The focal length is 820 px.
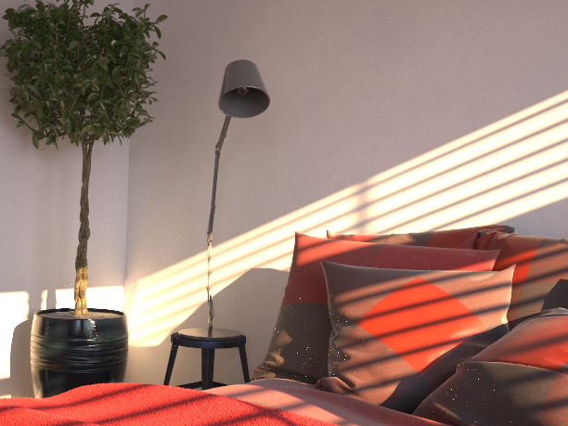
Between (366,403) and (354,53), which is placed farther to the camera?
(354,53)

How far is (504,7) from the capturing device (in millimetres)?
3093

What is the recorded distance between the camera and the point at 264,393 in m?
2.22

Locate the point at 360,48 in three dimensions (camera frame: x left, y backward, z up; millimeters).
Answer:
(-322, -3492, 691)

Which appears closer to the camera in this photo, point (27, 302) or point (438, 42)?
point (438, 42)

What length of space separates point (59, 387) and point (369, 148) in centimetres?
169

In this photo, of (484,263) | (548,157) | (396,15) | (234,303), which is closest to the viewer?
(484,263)

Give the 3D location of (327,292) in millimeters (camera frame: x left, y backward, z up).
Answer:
(-144, -2741, -267)

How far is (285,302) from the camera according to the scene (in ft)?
9.34

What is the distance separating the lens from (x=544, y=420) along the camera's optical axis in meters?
1.79

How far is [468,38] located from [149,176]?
1861 mm

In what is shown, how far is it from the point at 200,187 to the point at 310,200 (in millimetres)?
682

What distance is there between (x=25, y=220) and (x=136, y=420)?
94.7 inches

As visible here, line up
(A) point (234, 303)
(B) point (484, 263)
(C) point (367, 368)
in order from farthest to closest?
(A) point (234, 303) → (B) point (484, 263) → (C) point (367, 368)

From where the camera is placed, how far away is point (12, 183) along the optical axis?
3.87 meters

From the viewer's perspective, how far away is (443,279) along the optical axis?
2.55 metres

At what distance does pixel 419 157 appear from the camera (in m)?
3.30

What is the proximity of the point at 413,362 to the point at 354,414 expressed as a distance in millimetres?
278

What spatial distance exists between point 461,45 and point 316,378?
1439mm

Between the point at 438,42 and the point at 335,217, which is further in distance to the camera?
the point at 335,217

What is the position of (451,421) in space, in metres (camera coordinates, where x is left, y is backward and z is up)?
(-0.42, -2.05, -0.52)

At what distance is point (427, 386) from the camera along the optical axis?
2.27m

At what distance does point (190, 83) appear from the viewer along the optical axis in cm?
413
